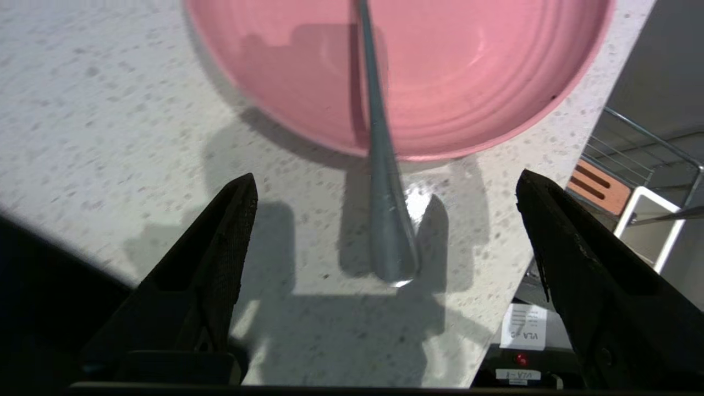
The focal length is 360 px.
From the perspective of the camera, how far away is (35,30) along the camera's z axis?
0.165m

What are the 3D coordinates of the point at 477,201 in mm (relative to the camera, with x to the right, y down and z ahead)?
(62, -1, 177)

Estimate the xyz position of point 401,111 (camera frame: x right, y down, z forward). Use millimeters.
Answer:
(24, -44, 173)

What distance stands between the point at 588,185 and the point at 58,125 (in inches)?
22.65

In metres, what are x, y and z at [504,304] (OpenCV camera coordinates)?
(0.074, 0.050, 0.174)

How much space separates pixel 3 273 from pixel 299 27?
17.2cm

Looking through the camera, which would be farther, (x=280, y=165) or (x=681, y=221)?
(x=681, y=221)

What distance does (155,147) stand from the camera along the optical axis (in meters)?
0.167

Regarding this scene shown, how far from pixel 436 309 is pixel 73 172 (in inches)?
7.16

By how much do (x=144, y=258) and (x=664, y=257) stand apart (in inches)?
24.95

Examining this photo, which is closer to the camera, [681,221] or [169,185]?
[169,185]

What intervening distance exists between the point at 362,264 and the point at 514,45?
0.431 ft

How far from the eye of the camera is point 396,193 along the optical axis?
17.2cm

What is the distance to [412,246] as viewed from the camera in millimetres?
173

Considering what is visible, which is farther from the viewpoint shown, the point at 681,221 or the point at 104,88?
the point at 681,221

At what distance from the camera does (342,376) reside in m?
0.167

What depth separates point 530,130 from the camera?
0.181 m

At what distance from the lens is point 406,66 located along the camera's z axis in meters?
0.175

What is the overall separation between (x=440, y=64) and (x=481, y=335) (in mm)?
134

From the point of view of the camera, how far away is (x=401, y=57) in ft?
0.574

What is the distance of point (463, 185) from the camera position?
0.177m
